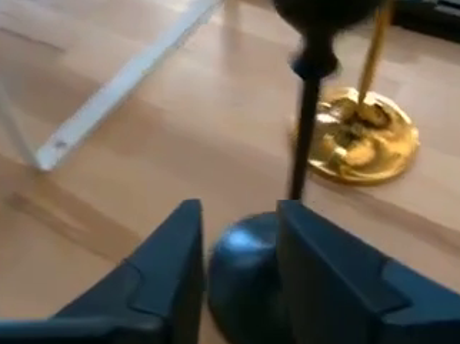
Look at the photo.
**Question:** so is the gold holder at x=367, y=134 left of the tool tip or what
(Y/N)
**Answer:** N

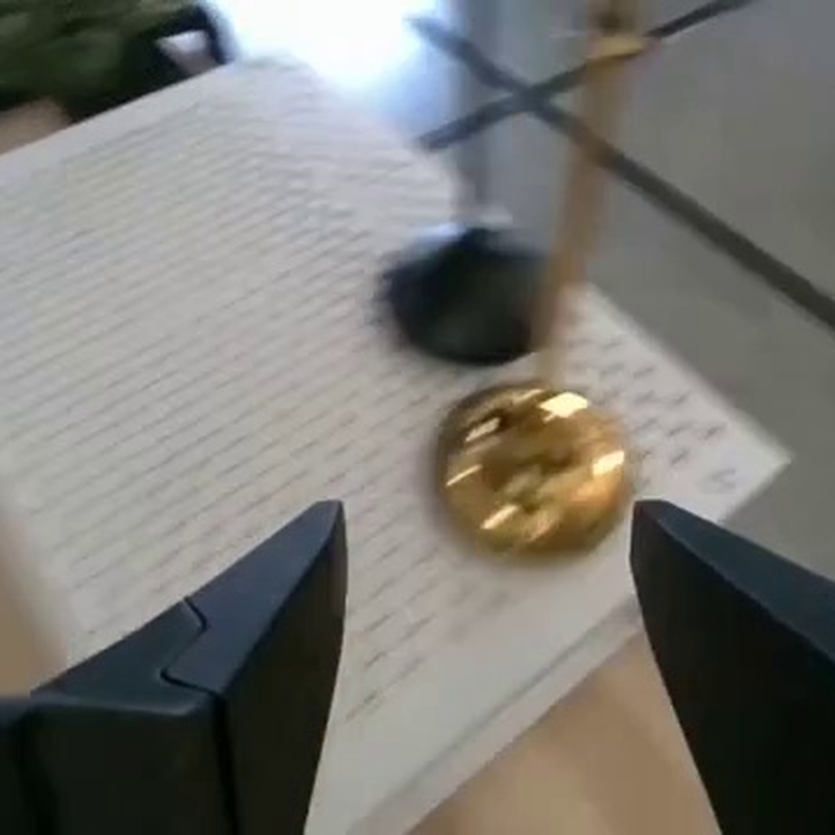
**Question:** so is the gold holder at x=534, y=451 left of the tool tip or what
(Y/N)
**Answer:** N

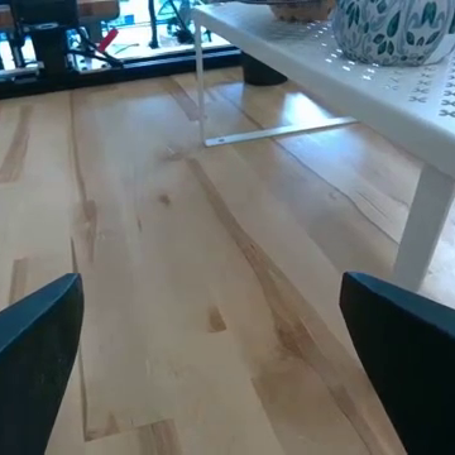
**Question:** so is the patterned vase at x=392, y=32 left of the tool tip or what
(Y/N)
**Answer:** N

